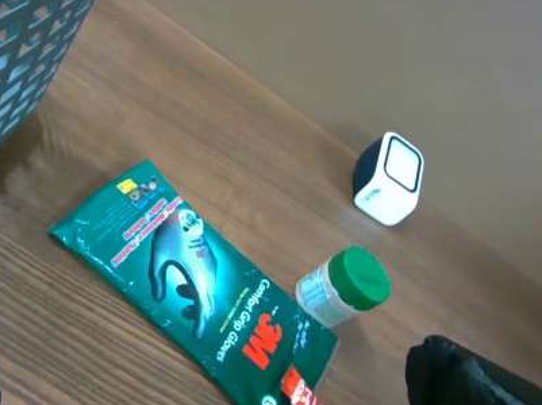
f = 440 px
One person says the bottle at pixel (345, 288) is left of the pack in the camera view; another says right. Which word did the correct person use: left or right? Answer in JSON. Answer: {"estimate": "right"}
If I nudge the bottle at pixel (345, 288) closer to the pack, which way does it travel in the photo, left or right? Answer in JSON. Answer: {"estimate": "left"}
